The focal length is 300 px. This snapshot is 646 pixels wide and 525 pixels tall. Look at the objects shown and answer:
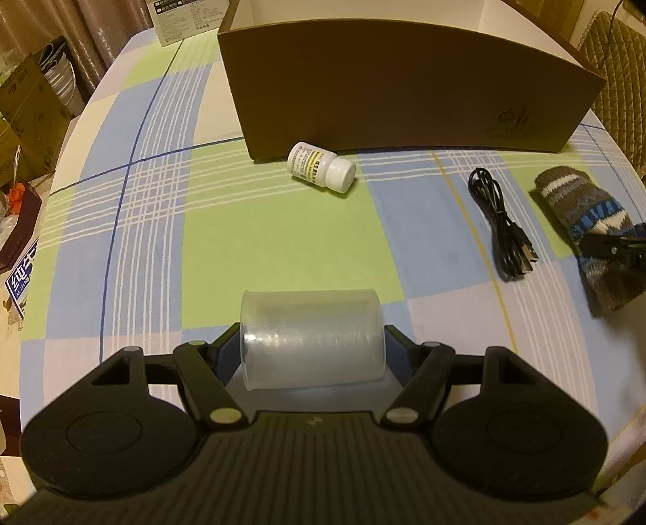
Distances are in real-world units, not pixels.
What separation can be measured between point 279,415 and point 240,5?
0.987 ft

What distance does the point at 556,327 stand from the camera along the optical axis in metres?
0.164

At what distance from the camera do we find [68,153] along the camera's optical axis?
26.7 cm

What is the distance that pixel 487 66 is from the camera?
155 millimetres

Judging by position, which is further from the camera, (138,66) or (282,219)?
(138,66)

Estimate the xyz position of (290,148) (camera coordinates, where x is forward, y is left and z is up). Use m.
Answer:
(0.227, 0.019, 0.086)

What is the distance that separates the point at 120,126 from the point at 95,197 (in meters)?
0.105

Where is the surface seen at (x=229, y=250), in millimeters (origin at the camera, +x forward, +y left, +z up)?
(203, 58, 4)

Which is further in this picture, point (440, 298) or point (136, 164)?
point (136, 164)

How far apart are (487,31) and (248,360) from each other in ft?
1.618

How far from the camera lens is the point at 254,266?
19.7 cm

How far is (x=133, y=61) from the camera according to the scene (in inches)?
13.90

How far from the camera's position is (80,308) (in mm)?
186

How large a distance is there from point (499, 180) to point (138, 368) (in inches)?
11.05

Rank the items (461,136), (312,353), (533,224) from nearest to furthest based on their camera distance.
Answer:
1. (312,353)
2. (533,224)
3. (461,136)

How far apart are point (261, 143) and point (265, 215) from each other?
0.188 feet

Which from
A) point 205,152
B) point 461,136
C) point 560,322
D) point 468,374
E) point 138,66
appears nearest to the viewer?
point 468,374

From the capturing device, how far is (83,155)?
262mm

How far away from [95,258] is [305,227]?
179 mm

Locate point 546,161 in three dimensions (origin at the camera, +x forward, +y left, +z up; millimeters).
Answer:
(235, -243, 100)

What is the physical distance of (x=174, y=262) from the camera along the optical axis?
0.201 m

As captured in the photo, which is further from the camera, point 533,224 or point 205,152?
point 205,152

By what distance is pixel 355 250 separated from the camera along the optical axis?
0.199 metres
